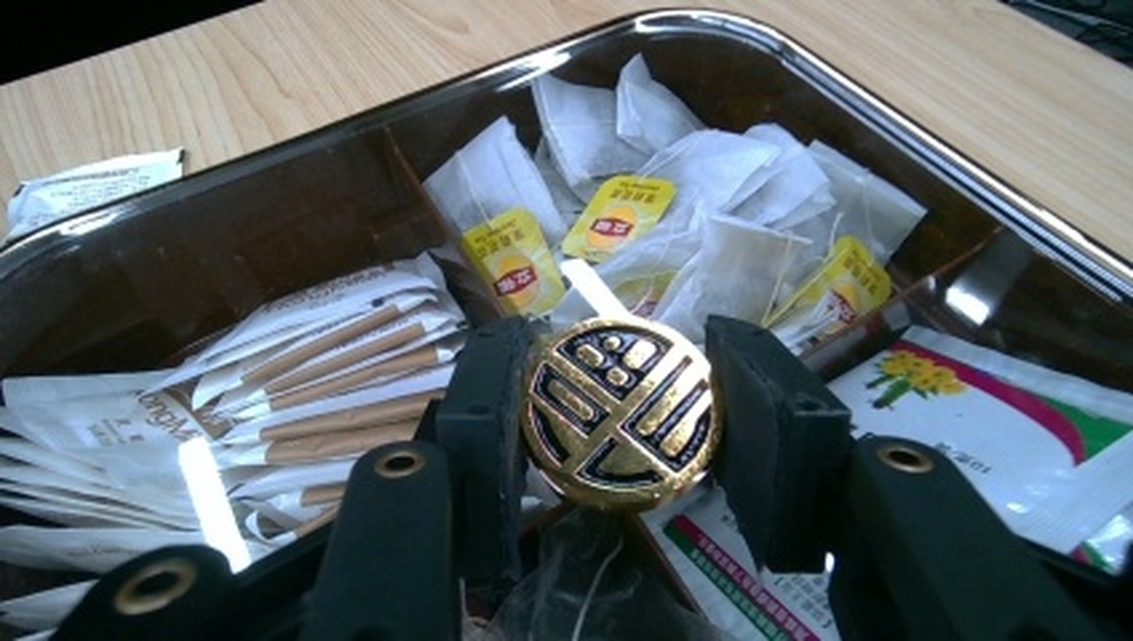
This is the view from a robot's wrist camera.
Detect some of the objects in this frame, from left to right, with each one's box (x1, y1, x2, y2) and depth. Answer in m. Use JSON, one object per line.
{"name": "white paper stick packet", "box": [0, 526, 270, 574], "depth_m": 0.115}
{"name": "white paper packet", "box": [8, 150, 184, 238], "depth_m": 0.230}
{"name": "white paper packet", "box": [425, 118, 566, 246], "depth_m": 0.180}
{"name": "white tea bag", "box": [532, 75, 649, 200], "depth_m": 0.188}
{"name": "white tea bag", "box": [615, 53, 705, 155], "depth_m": 0.196}
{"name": "white tea bag", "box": [639, 128, 780, 238], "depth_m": 0.170}
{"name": "white tea bag", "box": [655, 214, 807, 345], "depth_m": 0.155}
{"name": "white tea bag", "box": [730, 123, 834, 230], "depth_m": 0.165}
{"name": "white tea bag", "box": [810, 142, 927, 264], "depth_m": 0.170}
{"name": "white paper packet", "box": [828, 326, 1133, 556], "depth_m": 0.126}

